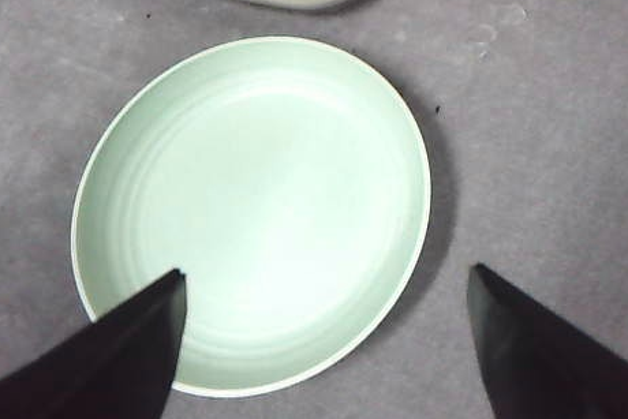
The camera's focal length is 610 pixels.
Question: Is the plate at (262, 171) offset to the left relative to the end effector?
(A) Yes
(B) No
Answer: A

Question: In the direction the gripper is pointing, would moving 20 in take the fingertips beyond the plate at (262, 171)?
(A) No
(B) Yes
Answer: B

